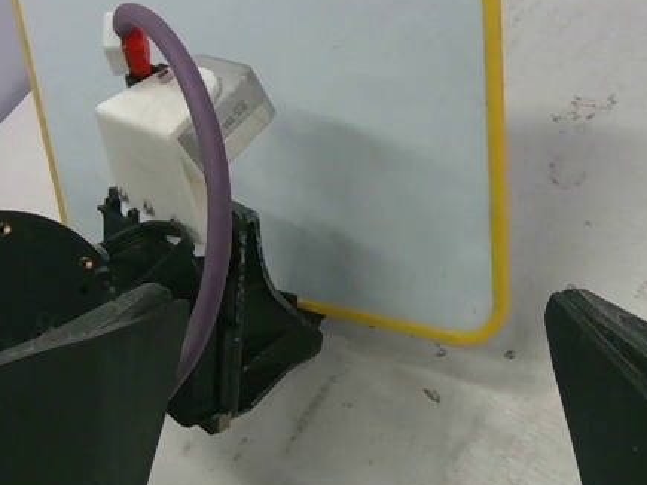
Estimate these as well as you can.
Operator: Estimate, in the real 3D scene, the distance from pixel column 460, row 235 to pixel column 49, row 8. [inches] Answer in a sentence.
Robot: My estimate is 11.8 inches.
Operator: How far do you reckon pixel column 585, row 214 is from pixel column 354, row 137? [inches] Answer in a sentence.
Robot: I'd say 5.4 inches.
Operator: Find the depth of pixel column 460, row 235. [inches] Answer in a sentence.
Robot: The camera is 11.4 inches from pixel column 460, row 235.
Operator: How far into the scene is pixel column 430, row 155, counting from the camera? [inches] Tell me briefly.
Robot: Somewhere near 11.2 inches.
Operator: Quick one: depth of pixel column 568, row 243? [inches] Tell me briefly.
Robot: About 13.3 inches from the camera.
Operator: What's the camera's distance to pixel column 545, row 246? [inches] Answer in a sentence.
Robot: The camera is 13.5 inches from pixel column 545, row 246.
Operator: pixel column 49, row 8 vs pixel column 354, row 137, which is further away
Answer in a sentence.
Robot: Pixel column 49, row 8 is further away.
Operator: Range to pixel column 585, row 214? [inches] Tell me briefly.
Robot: 13.4 inches or so.
